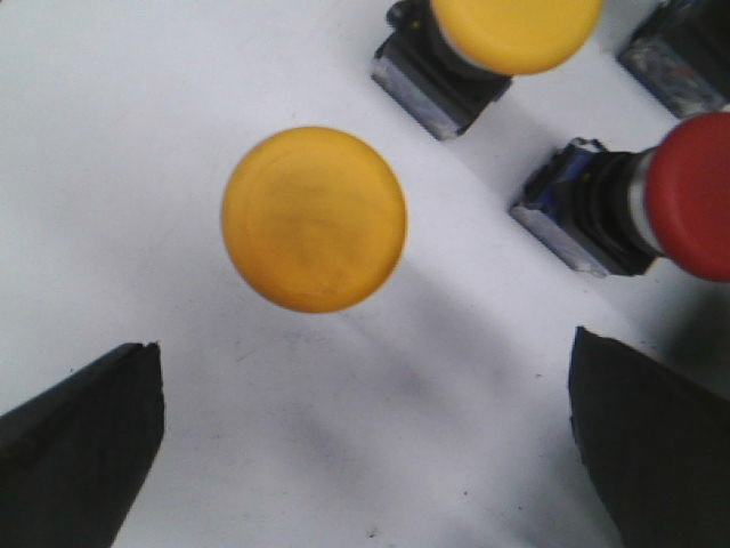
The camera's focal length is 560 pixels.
Q1. Assess if pixel x=57, y=372 is at a larger distance from the camera than pixel x=649, y=499.
A1. yes

Q2. Quick one: pixel x=477, y=104 or pixel x=584, y=355, which is farther out from the camera? Answer in a sentence.
A2. Pixel x=477, y=104 is the farther one.

Q3. Depth to pixel x=609, y=357, please. Answer in m. A rough figure will do. Tell me briefly.
A3. 0.09 m, roughly.

Q4. what's the real distance pixel x=462, y=53 to pixel x=609, y=357
Answer in m. A rough figure will do. Answer in a sentence.
A4. That's roughly 0.07 m.

Q5. Does pixel x=462, y=53 appear closer to the camera than pixel x=91, y=163 in this picture?
A5. yes

Q6. Judging from the image, how far is pixel x=649, y=499 from pixel x=584, y=355 (m)? A rough figure will do. Answer in a sentence.
A6. It comes to 0.03 m.

Q7. Distance, pixel x=477, y=104 to pixel x=91, y=163 (m)? A rough figure will do. Answer in a sentence.
A7. They're about 0.12 m apart.

